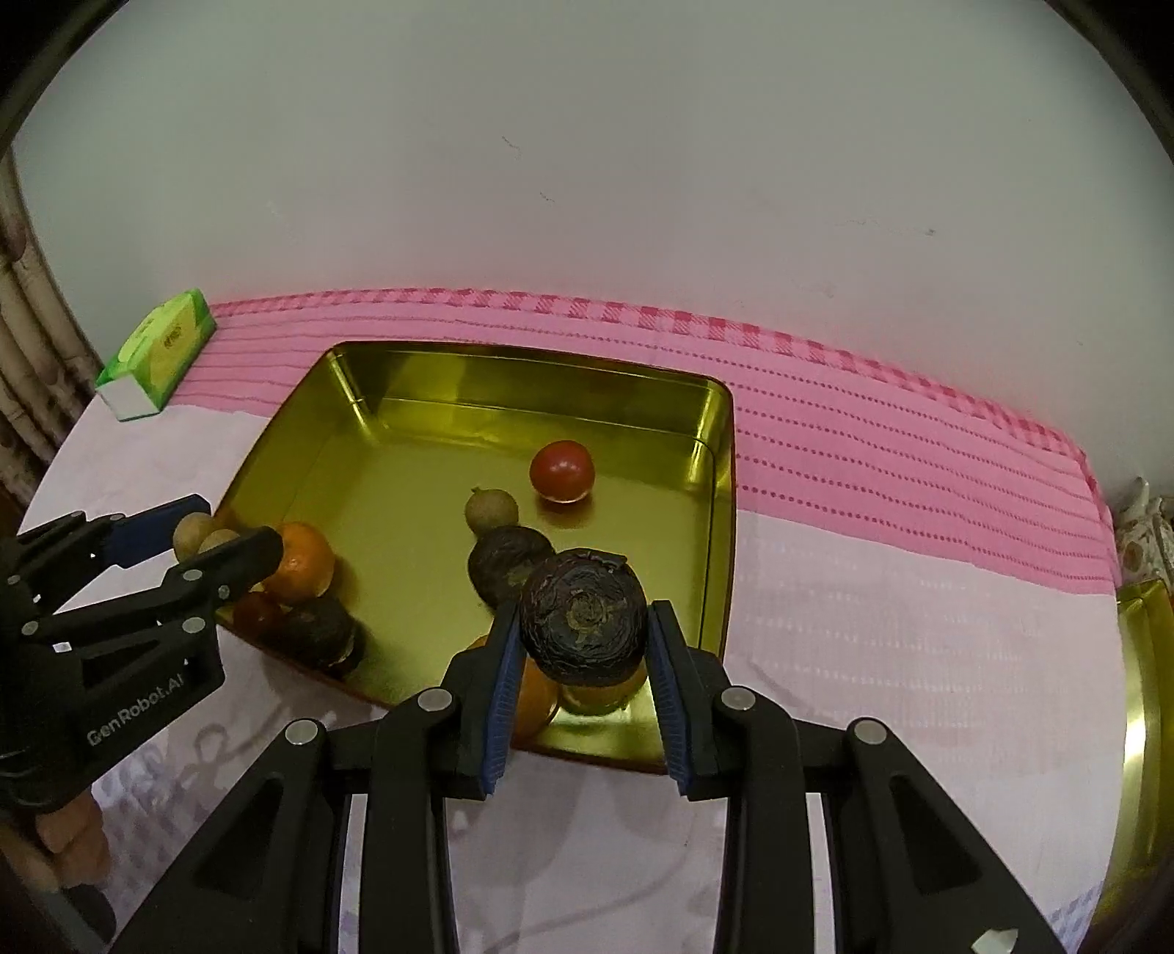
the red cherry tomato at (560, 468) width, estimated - 0.031 meters
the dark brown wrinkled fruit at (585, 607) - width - 0.031 meters
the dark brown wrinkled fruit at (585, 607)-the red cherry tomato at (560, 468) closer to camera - the dark brown wrinkled fruit
